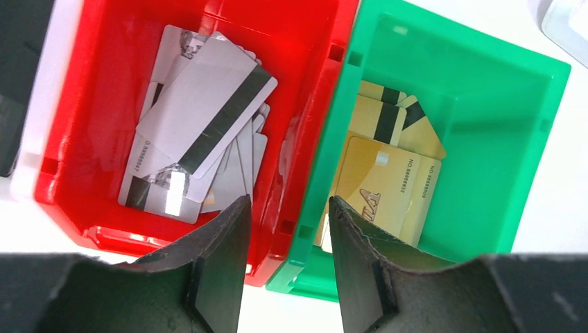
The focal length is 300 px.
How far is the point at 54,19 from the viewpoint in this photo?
13.0cm

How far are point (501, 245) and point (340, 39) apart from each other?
14.7 cm

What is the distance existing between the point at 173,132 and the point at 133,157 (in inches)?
1.23

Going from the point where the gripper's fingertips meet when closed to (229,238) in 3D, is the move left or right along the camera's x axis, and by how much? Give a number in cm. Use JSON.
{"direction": "left", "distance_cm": 1.8}

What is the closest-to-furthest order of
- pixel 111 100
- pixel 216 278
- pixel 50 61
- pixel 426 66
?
pixel 216 278 < pixel 50 61 < pixel 111 100 < pixel 426 66

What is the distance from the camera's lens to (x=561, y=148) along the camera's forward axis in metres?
0.250

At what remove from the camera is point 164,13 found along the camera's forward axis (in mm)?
194

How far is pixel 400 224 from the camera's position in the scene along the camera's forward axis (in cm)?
22.0

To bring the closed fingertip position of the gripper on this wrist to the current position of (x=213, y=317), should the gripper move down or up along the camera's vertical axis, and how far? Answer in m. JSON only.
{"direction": "down", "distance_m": 0.020}

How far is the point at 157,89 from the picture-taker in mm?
202

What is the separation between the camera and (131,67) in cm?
17.3

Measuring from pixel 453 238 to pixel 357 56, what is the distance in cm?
13.9

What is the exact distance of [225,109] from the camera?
0.672ft

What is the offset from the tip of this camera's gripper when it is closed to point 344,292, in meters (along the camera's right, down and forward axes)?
(0.019, 0.025, -0.051)

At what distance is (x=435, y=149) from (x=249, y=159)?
0.140 m

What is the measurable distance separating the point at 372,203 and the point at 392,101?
77 mm

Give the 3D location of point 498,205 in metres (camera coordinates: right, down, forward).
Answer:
(0.122, 0.022, 0.175)

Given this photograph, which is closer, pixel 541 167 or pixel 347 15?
pixel 347 15

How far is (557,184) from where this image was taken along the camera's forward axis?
0.828 feet

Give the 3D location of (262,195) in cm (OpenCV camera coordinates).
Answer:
(-2.2, 2.0, 21.7)

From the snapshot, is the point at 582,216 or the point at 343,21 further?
the point at 582,216

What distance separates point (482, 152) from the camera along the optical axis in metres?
0.196

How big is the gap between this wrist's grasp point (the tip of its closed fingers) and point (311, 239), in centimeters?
2.3

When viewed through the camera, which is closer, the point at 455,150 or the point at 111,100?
the point at 111,100

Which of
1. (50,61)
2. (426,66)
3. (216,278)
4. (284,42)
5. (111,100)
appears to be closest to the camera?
(216,278)

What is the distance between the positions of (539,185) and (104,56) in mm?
325

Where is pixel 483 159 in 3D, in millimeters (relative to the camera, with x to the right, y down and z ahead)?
(124, -5, 193)
